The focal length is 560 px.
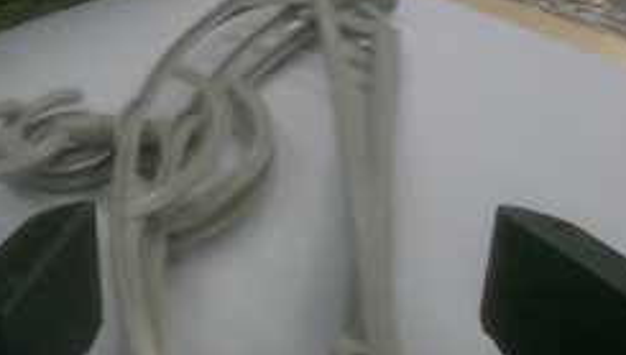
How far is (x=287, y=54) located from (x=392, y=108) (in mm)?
93

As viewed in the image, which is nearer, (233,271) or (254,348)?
(254,348)

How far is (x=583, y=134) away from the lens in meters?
0.339

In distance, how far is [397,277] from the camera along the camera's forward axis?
0.784 ft

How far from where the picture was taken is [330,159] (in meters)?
0.293

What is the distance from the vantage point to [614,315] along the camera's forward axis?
77 millimetres

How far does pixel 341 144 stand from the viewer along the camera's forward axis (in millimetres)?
295

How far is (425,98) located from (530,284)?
26.6cm

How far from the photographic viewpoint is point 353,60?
0.368m

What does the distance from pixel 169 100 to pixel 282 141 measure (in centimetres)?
7.2

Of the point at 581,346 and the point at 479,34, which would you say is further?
the point at 479,34

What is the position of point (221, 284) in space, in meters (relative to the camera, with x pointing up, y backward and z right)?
(-0.044, -0.222, -0.038)

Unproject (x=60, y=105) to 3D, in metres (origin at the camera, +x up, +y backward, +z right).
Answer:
(0.038, -0.280, -0.134)

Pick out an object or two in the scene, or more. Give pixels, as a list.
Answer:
- hangers (251, 174)

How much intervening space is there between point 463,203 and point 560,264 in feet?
0.648

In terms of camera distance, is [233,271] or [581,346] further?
[233,271]

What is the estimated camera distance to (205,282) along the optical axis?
223mm

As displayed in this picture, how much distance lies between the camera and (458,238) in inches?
10.31
